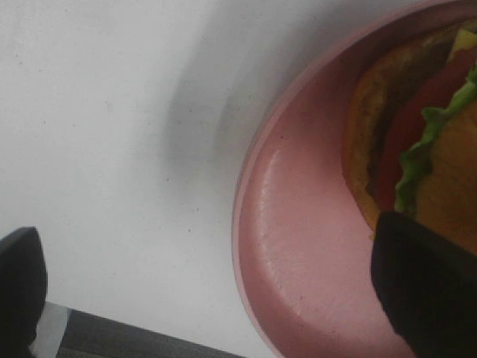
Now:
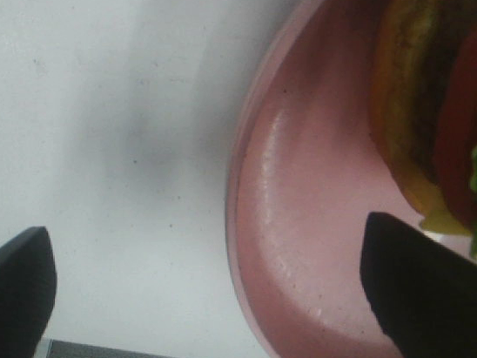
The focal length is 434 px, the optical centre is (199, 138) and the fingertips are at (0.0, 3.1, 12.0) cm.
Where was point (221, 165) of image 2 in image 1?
[231, 187]
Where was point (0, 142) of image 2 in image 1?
[74, 157]
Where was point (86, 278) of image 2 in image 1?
[121, 265]
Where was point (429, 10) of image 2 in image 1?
[382, 92]
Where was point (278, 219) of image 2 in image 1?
[271, 233]
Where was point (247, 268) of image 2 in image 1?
[246, 268]
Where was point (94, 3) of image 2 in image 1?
[152, 66]
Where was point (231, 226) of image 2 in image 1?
[236, 232]
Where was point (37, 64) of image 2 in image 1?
[108, 105]
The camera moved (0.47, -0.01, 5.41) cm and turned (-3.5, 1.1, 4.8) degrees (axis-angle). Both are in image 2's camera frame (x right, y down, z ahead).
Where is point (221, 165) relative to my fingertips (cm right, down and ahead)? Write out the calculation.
Match in image 1: (231, 187)
Lens distortion: small
Without the rotation = (231, 187) rotated by (3.5, -1.1, -4.8) degrees = (225, 158)
Disparity in y = 158 - 165 = -7 px, too small to triangulate
Estimated depth ≈ 15.5 cm
Right of the camera = (x - centre x) * depth / focal length = (221 - 199) * 15.5 / 434 = 0.8 cm
Down from the camera = (y - centre y) * depth / focal length = (165 - 138) * 15.5 / 434 = 1.0 cm
From the fingertips = (right, down, depth) - fingertips = (0.8, 1.0, 15.5) - (0.0, 3.1, 12.0) = (0.8, -2.1, 3.5) cm
Between the fingers? no
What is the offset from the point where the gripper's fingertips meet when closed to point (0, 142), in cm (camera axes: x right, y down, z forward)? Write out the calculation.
Match in image 1: (74, 157)
Lens distortion: small
Without the rotation = (74, 157) rotated by (3.5, -1.1, -4.8) degrees = (66, 141)
Disparity in x = 66 - 0 = 66 px
Pixels from centre = 66 - 199 = -133 px
Depth = (focal length * move right - pixels from centre * move ahead) / disparity = (434 * 0.47 - (-133) * 5.41) / 66 = (203.98 - (-719.53)) / 66 = 923.51 / 66 = 14.0 cm
Right of the camera = (x - centre x) * depth / focal length = (0 - 199) * 14.0 / 434 = -6.4 cm
Down from the camera = (y - centre y) * depth / focal length = (142 - 138) * 14.0 / 434 = 0.1 cm
From the fingertips = (right, down, depth) - fingertips = (-6.4, 0.1, 14.0) - (0.0, 3.1, 12.0) = (-6.4, -3.0, 2.0) cm
Between the fingers? no
